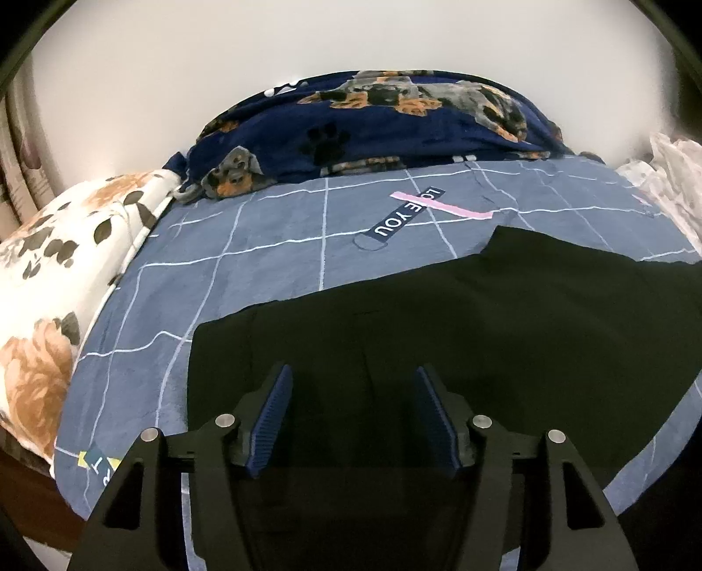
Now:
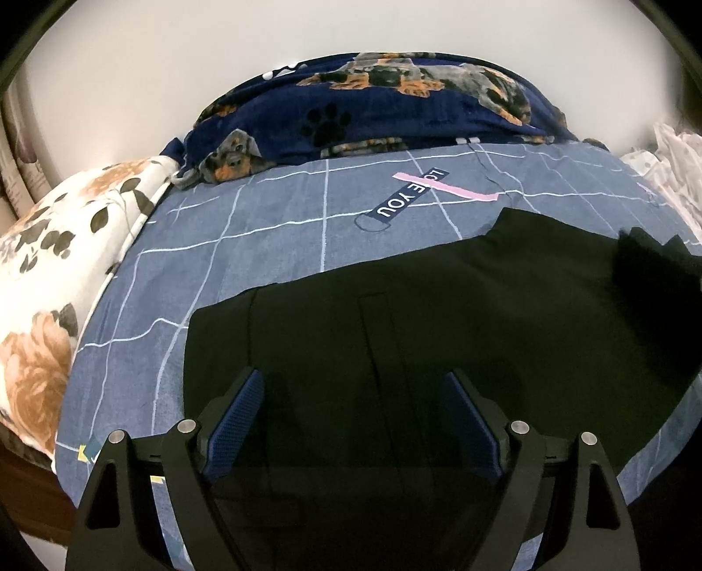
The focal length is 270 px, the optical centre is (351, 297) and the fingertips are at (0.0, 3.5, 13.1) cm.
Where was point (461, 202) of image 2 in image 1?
[457, 221]
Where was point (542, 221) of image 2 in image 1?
[535, 238]
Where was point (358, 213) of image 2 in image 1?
[356, 232]
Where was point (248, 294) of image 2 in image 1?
[250, 310]
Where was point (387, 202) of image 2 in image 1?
[384, 221]
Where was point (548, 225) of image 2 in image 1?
[541, 242]
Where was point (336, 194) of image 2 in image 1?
[335, 213]
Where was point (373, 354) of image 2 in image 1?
[369, 369]
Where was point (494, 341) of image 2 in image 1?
[486, 355]
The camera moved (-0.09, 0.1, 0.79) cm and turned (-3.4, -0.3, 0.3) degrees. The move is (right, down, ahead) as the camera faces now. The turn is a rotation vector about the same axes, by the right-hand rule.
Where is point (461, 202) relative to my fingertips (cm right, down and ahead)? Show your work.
Same point in image 1: (457, 221)
Lens distortion: too large to triangulate
Depth ≈ 27.0 cm
Right of the camera ≈ 12.3 cm
Down from the camera ≈ -10.6 cm
From the fingertips = (right, down, depth) - fingertips = (12.3, -10.6, 27.0) - (0.0, 3.5, 13.1) = (12.3, -14.1, 13.9) cm
Would closing now pinch that exact spot? no
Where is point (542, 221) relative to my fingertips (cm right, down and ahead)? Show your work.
Same point in image 1: (535, 238)
Lens distortion: too large to triangulate
Depth ≈ 20.5 cm
Right of the camera ≈ 18.4 cm
Down from the camera ≈ -7.3 cm
From the fingertips = (right, down, depth) - fingertips = (18.4, -7.3, 20.5) - (0.0, 3.5, 13.1) = (18.4, -10.8, 7.4) cm
Would closing now pinch that exact spot? no
